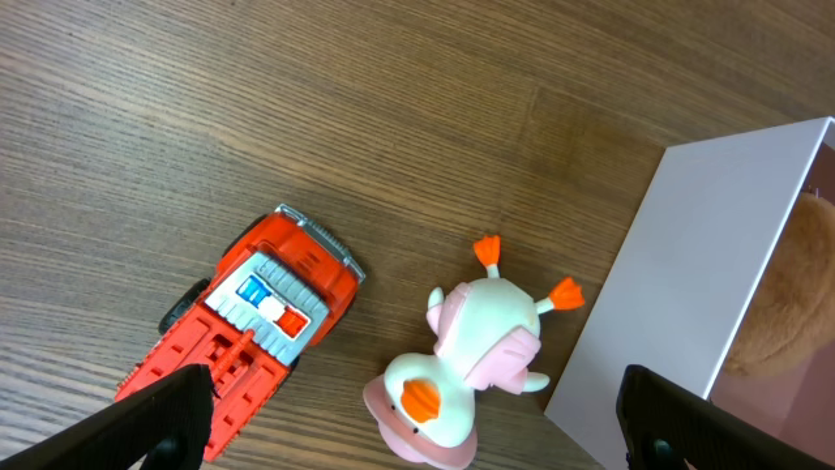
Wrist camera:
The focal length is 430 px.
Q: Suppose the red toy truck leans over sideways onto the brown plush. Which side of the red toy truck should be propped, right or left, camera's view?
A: right
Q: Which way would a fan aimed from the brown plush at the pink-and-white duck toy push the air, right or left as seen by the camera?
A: left
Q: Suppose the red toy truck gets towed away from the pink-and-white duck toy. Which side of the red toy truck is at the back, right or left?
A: right
